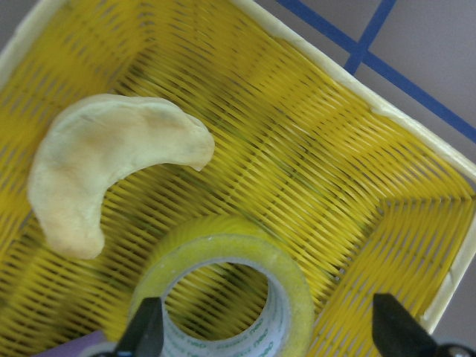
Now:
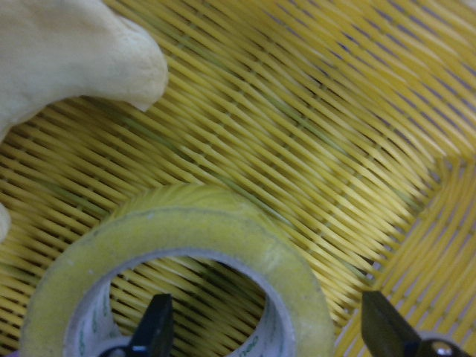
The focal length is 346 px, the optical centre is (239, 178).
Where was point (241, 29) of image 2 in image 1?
[256, 115]
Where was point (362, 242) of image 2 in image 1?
[332, 254]
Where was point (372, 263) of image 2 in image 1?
[339, 269]
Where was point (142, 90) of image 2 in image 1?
[199, 159]
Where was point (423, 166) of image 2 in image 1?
[372, 204]
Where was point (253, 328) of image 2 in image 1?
[259, 314]
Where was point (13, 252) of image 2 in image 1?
[99, 261]
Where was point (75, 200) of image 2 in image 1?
[143, 225]
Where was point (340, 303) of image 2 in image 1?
[317, 297]
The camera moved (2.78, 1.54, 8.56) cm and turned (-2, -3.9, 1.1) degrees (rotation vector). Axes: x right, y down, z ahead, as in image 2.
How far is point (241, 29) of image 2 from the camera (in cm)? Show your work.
Match in image 1: (256, 115)
Lens distortion: small
Without the rotation = (256, 115) rotated by (2, 3.9, -1.1) degrees = (279, 101)
Parallax in y = 101 − 29 = 72 px
Pixels from centre = 101 − 178 = -77 px
Depth = (focal length × move down − pixels from centre × move ahead) ÷ parallax = (346 × 1.54 − (-77) × 8.56) ÷ 72 = (532.84 − (-659.12)) ÷ 72 = 1191.96 ÷ 72 = 16.6 cm
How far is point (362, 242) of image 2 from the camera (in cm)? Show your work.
Match in image 1: (332, 254)
Lens distortion: small
Without the rotation = (332, 254) rotated by (2, 3.9, -1.1) degrees = (358, 241)
Parallax in x = 358 − 362 = -4 px, too small to triangulate
Estimated depth ≈ 18.3 cm
